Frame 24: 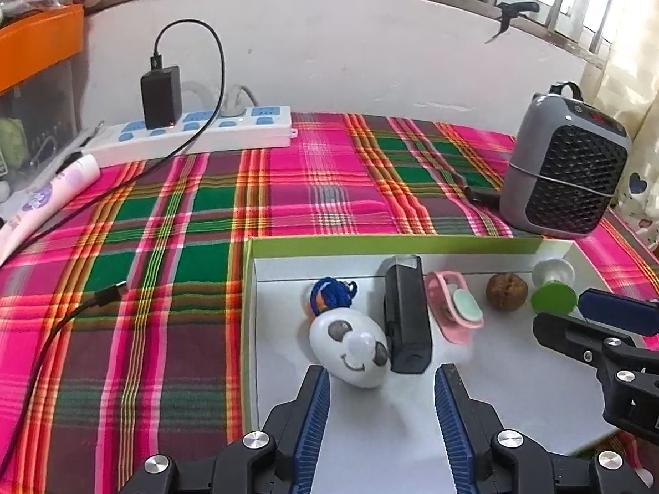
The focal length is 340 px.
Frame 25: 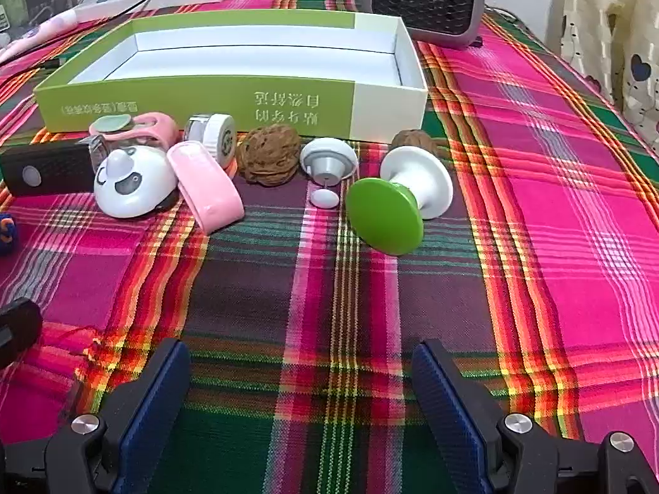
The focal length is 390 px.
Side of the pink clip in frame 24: right.
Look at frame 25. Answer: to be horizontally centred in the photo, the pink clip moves right.
